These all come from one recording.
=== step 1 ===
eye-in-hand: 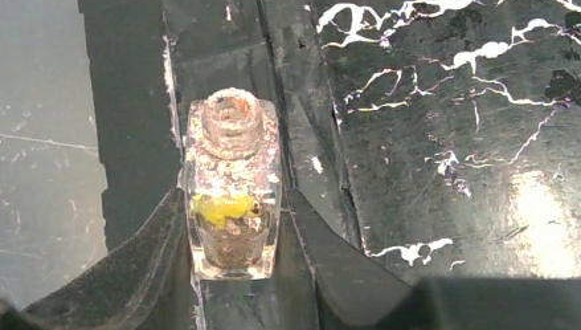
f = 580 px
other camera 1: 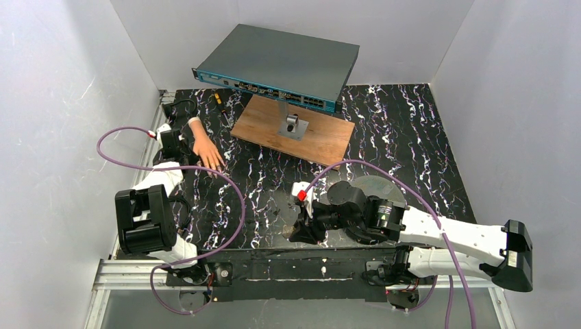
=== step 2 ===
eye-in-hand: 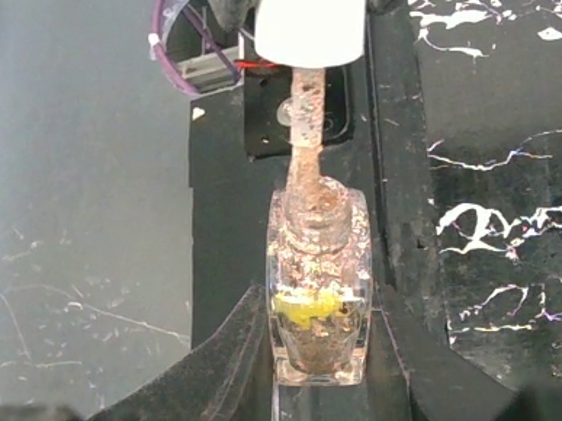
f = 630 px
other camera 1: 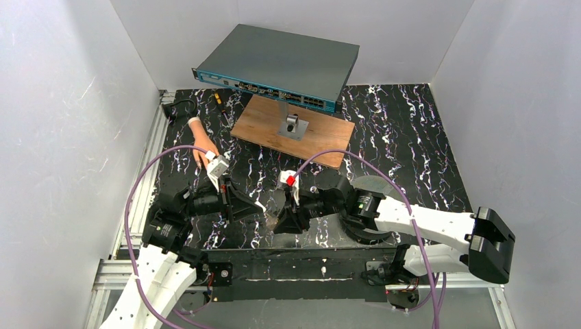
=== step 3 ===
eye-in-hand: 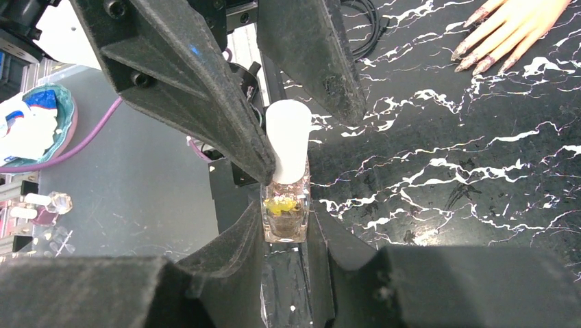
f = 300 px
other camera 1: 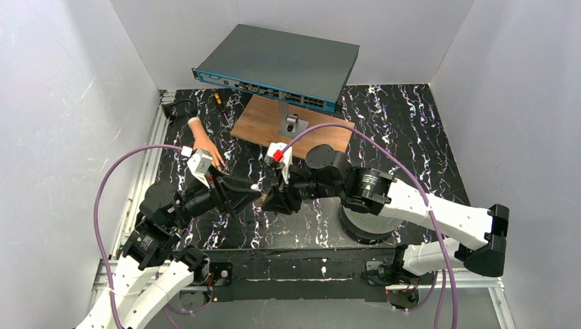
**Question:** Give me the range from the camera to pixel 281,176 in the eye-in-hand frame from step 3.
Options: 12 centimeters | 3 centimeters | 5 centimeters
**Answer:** 12 centimeters

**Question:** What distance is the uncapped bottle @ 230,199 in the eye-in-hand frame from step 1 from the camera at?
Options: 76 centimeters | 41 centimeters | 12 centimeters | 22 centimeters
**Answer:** 12 centimeters

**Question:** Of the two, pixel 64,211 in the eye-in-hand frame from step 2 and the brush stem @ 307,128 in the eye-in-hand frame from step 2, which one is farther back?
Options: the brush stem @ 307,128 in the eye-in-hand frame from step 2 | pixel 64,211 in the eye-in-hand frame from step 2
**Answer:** pixel 64,211 in the eye-in-hand frame from step 2

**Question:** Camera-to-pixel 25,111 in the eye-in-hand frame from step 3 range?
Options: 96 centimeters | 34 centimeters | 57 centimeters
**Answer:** 57 centimeters

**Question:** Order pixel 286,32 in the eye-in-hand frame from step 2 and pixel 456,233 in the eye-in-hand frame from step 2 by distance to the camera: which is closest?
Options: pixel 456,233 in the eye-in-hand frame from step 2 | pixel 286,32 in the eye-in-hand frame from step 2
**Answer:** pixel 286,32 in the eye-in-hand frame from step 2

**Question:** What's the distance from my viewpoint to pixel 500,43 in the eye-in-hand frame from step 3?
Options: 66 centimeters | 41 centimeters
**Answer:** 41 centimeters

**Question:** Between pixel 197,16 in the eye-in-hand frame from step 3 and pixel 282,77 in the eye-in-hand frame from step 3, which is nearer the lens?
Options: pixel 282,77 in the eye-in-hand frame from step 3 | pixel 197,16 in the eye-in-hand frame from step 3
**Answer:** pixel 197,16 in the eye-in-hand frame from step 3

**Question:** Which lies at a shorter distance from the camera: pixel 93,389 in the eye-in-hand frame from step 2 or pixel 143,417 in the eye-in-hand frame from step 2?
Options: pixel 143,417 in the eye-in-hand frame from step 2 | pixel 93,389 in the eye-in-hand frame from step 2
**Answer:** pixel 143,417 in the eye-in-hand frame from step 2

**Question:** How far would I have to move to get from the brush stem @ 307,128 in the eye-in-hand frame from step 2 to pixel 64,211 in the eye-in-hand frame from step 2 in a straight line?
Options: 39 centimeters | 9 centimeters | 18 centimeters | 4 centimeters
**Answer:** 39 centimeters

